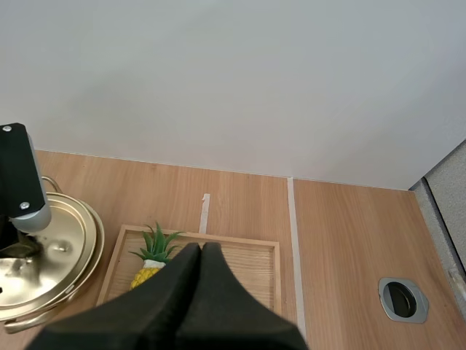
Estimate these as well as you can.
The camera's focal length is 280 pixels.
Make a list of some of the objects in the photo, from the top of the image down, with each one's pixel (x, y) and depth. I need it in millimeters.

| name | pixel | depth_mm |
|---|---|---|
| yellow toy pineapple | [155, 256] | 396 |
| wooden tray | [255, 264] | 457 |
| metal pot lid | [27, 285] | 343 |

